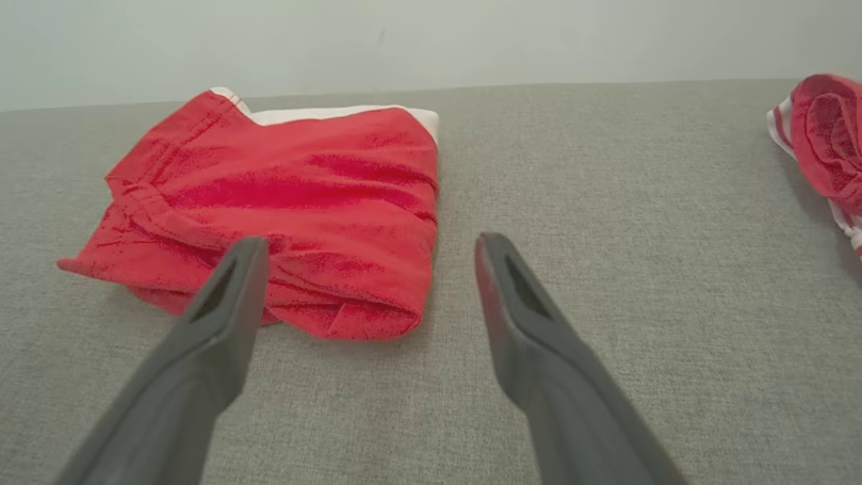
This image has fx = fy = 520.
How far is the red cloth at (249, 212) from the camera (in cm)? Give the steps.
Actual span: about 14.5 cm
Edge pixels: (113, 201), (436, 229)
Apparent span = sqrt((436 - 113)^2 + (229 - 201)^2) = 324 px
Distance from the camera = focal length * actual span / apparent span = 520 * 14.5 / 324 = 23.3 cm
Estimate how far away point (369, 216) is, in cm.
22.9
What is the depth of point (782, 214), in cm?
25.3
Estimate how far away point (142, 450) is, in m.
0.06
